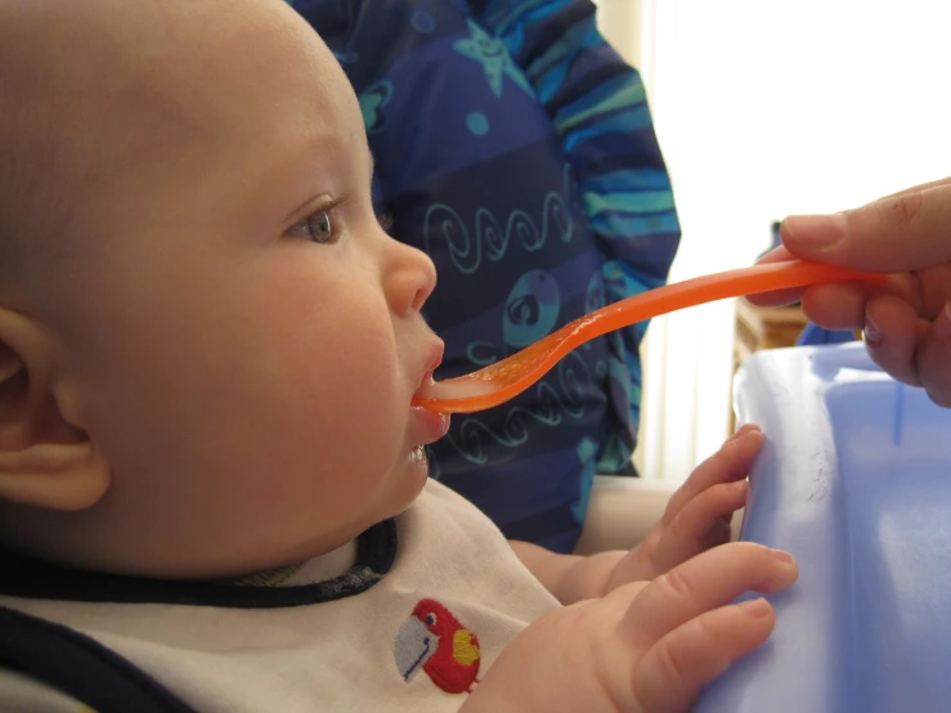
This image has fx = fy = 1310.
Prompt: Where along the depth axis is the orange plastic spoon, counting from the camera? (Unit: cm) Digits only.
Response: 33

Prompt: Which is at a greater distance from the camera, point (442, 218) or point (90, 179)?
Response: point (442, 218)

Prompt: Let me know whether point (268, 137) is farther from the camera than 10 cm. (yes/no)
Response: yes

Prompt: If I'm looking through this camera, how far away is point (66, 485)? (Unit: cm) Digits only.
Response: 28

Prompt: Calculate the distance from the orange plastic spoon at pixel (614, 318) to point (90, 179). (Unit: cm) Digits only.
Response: 13

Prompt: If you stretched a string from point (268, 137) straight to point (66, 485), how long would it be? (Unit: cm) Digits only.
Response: 9

